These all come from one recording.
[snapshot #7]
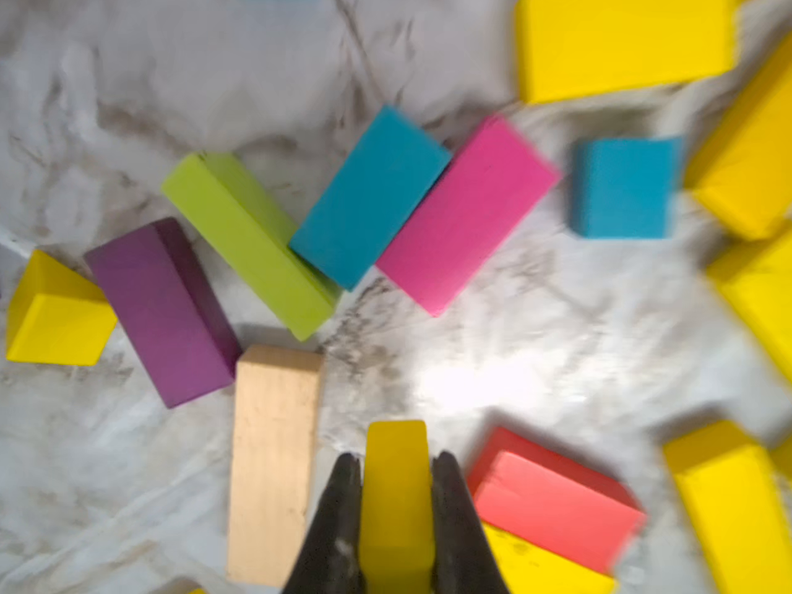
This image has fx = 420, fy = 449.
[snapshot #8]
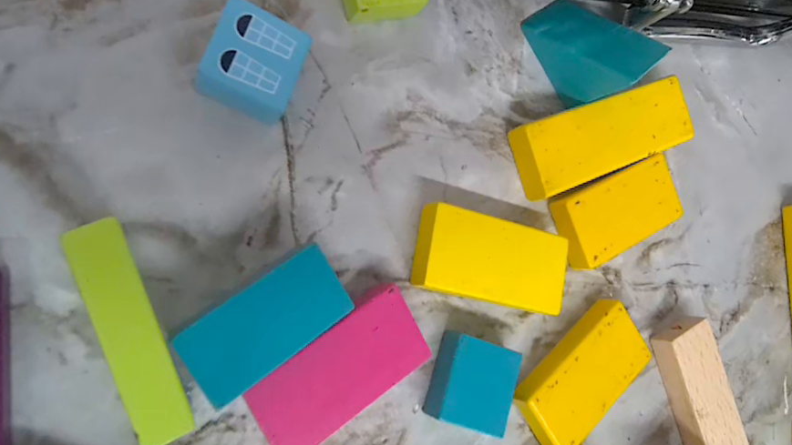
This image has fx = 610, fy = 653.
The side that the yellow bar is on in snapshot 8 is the right.
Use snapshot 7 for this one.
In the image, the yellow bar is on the right.
